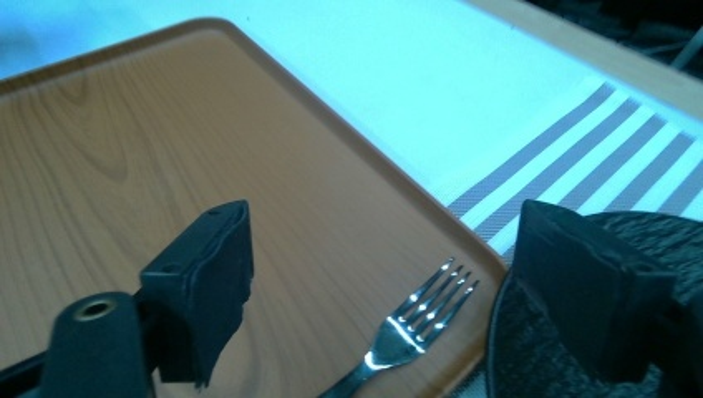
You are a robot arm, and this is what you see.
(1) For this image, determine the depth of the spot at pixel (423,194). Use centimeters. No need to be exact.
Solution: Roughly 23 centimeters.
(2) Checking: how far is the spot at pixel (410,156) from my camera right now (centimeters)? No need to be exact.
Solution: Roughly 26 centimeters.
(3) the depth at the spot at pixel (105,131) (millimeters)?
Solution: Roughly 271 millimeters.
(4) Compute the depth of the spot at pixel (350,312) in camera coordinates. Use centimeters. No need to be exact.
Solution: Roughly 19 centimeters.
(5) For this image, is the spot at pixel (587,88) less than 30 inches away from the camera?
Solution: Yes.
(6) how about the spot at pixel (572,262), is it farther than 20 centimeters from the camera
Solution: No.
